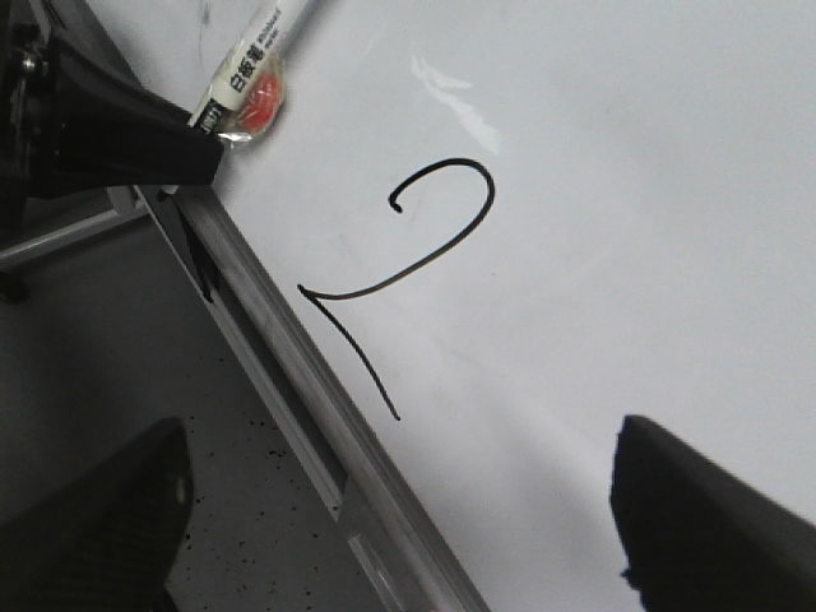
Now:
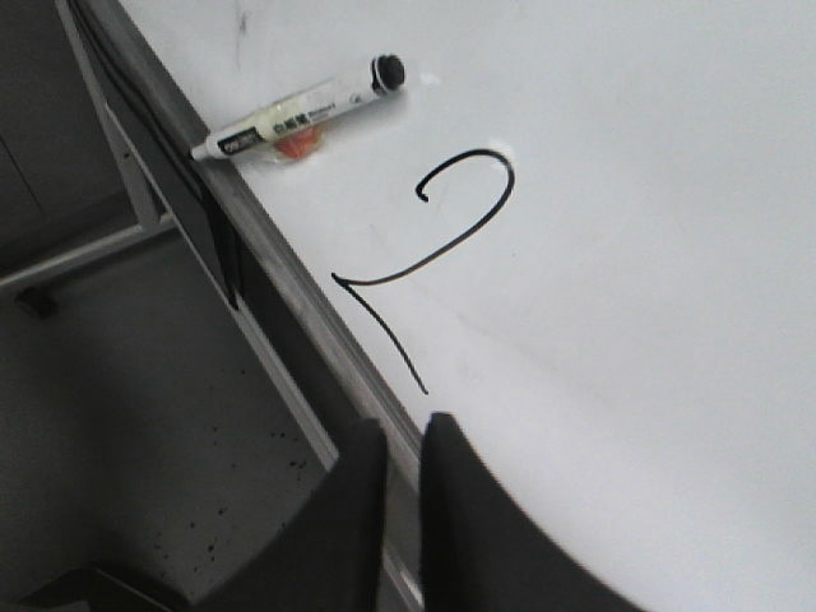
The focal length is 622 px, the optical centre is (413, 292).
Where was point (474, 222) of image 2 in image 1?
[451, 237]
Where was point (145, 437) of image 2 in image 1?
[121, 427]
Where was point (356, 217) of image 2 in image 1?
[325, 226]
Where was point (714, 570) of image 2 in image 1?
out of view
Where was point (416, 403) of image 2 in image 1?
[387, 430]
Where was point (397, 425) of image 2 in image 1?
[366, 451]
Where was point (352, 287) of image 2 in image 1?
[320, 301]
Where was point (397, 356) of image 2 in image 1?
[367, 377]
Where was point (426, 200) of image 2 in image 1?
[400, 211]
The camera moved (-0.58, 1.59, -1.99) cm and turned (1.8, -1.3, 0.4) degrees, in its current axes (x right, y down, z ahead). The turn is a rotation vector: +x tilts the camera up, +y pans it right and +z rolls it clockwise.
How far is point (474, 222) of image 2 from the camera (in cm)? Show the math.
Match in image 1: (451, 237)
Lens distortion: small
Corrected for the turn = (451, 237) rotated by (-1.8, 1.3, -0.4) degrees = (465, 256)
Parallax in y = 256 − 222 = 34 px
Pixels from centre = 256 − 292 = -36 px
Depth = (focal length × move down − pixels from centre × move ahead) ÷ parallax = (622 × 1.59 − (-36) × (-1.99)) ÷ 34 = (988.98 − 71.64) ÷ 34 = 917.34 ÷ 34 = 27.0 cm
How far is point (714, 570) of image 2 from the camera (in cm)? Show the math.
Match in image 1: out of view, so can't triangulate
Depth ≈ 21.3 cm
